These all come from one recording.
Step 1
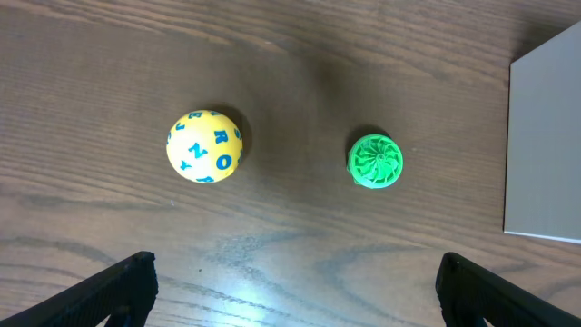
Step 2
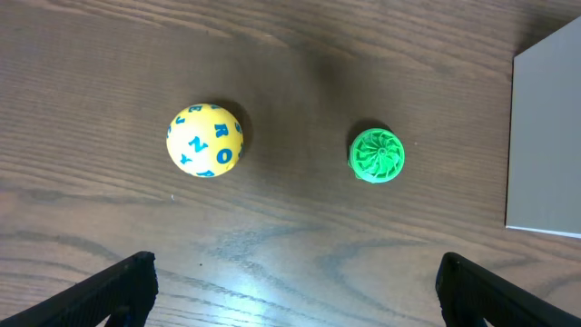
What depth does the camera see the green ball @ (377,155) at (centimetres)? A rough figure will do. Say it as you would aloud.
twenty-seven centimetres
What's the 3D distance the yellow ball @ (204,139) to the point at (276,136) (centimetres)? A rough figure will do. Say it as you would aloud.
nine centimetres
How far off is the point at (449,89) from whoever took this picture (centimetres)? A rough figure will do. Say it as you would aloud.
thirty-two centimetres
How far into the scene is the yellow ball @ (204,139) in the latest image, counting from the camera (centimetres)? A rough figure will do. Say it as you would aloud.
twenty-four centimetres
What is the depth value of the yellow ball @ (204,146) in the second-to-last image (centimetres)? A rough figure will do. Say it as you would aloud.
twenty-four centimetres
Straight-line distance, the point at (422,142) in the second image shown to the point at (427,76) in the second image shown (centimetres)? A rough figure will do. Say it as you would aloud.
seven centimetres
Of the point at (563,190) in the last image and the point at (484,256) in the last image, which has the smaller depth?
the point at (563,190) in the last image
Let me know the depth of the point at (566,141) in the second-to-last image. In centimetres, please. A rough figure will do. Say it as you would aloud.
twenty-four centimetres
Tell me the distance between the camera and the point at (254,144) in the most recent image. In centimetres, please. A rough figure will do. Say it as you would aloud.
thirty centimetres
